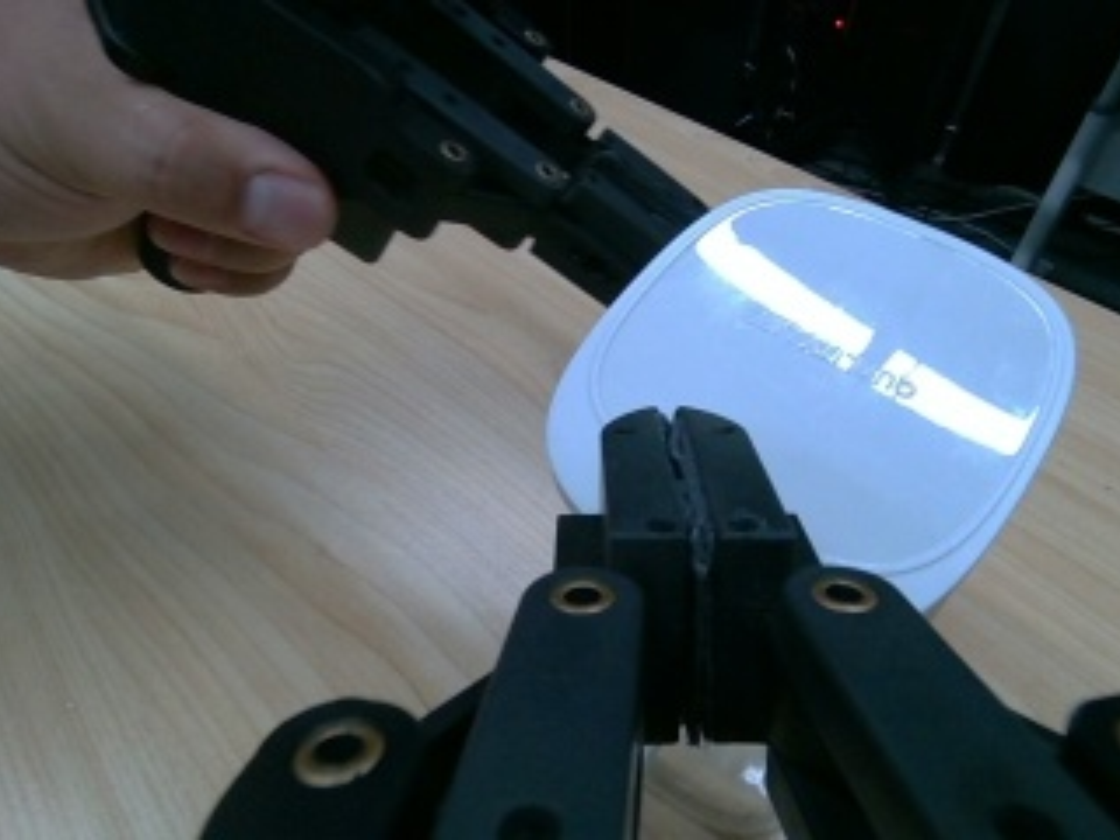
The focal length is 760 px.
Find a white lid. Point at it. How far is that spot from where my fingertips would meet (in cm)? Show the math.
Where the fingertips would meet: pixel (664, 463), depth ≈ 11.2 cm
White lid: pixel (820, 323), depth ≈ 15.0 cm
Forward = object depth - fingertip depth = 15.0 - 11.2 = 3.8 cm
Right of the fingertips ≈ 3.4 cm
Down from the fingertips ≈ -2.5 cm
Distance = √(forward² + right² + down²) = √(3.8² + 3.4² + (-2.5)²) = 5.7 cm
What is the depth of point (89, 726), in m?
0.20
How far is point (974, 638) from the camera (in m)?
0.24
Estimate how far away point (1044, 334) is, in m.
0.14
